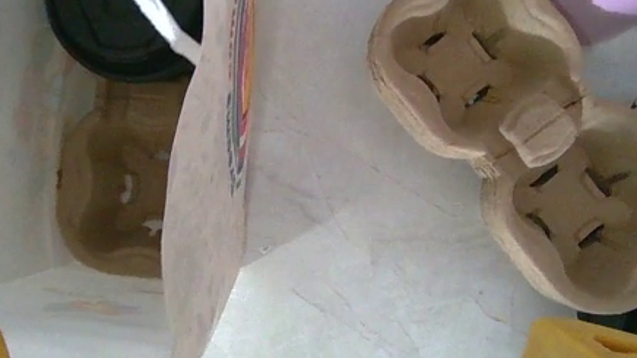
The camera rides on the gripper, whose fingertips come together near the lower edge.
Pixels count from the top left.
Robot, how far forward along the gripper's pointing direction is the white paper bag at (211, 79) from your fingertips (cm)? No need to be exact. 6 cm
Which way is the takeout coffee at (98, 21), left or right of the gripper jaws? left
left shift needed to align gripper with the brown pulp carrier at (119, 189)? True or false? true
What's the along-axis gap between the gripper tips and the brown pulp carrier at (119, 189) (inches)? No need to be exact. 10 in
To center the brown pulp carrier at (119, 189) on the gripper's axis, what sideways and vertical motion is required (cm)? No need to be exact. 9 cm left and 12 cm down
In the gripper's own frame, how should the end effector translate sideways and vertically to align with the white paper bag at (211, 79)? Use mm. 12 mm left and 25 mm up
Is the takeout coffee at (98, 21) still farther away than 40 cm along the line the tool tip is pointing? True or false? false
